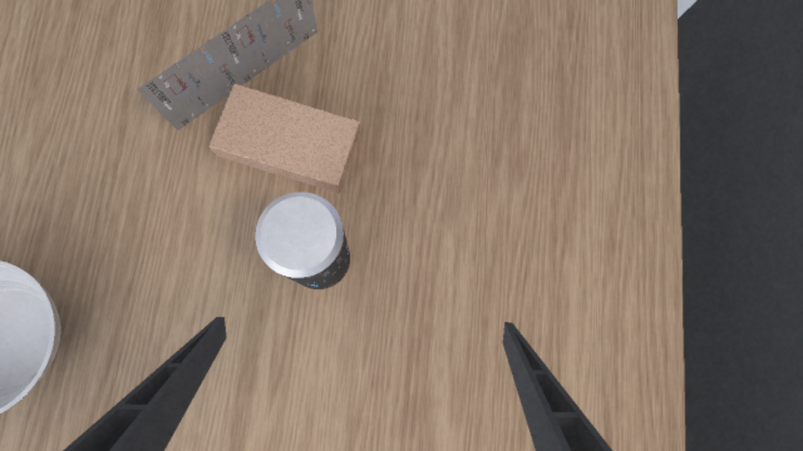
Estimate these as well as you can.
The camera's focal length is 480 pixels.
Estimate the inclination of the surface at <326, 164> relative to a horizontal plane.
0 degrees
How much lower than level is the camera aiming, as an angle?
78 degrees
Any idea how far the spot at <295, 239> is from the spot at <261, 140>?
15.6 cm
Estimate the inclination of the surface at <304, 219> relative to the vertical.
90 degrees
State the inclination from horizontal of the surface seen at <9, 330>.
0 degrees
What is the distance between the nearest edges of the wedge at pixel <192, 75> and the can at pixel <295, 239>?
14.6 cm
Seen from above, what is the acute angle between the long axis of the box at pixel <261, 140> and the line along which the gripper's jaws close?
15 degrees
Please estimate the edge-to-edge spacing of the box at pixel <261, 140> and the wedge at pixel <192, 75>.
0.8 cm
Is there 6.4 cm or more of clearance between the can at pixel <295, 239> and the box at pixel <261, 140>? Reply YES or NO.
NO
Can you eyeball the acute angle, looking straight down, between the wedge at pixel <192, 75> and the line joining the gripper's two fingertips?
42 degrees
